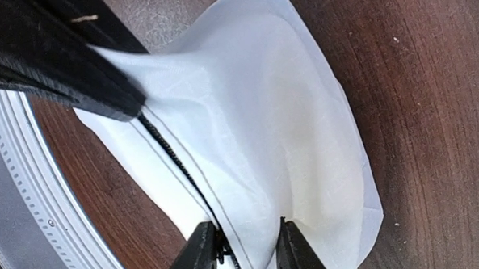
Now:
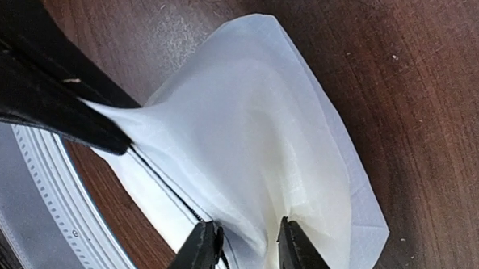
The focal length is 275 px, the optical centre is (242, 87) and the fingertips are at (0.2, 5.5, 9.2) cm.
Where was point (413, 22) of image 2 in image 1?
[415, 6]
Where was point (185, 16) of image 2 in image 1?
out of view
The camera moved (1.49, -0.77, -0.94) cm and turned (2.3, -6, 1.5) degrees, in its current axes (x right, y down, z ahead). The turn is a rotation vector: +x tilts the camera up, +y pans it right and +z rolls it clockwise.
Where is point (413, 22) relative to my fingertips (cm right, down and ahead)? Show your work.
In image 1: (415, 6)
Lens distortion: too large to triangulate
Depth by eye ≈ 13.6 cm
Right of the camera ≈ 10.1 cm
Down from the camera ≈ -3.8 cm
Offset = (right, down, depth) - fingertips = (10.1, -3.8, 13.6) - (0.2, 5.5, 9.2) = (9.9, -9.3, 4.4) cm
Between the fingers? no
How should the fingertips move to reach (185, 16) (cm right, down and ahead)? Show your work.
In image 1: out of view, so can't triangulate
Depth by eye ≈ 18.6 cm
Right of the camera ≈ -4.0 cm
Down from the camera ≈ -5.0 cm
Offset = (right, down, depth) - fingertips = (-4.0, -5.0, 18.6) - (0.2, 5.5, 9.2) = (-4.2, -10.5, 9.4) cm
Between the fingers? no
